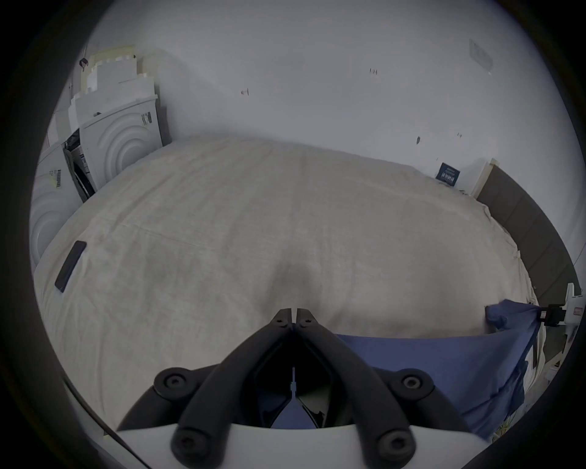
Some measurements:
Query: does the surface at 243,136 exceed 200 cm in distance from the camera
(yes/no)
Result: no
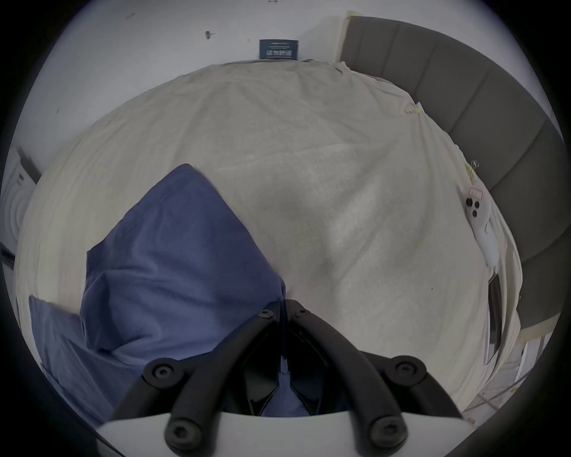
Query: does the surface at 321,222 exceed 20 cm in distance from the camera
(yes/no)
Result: no
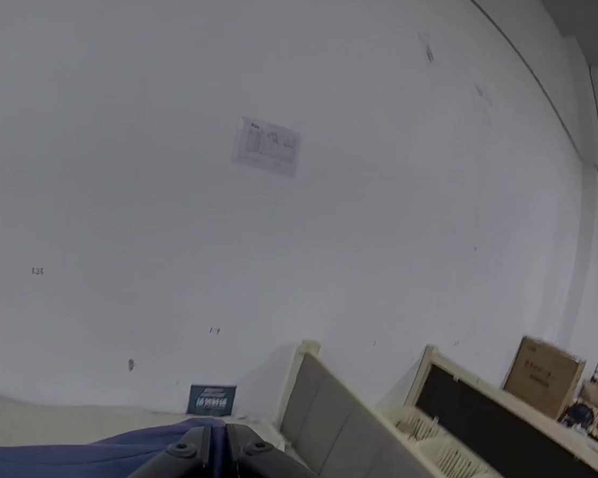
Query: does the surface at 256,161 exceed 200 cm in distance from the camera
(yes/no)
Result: no
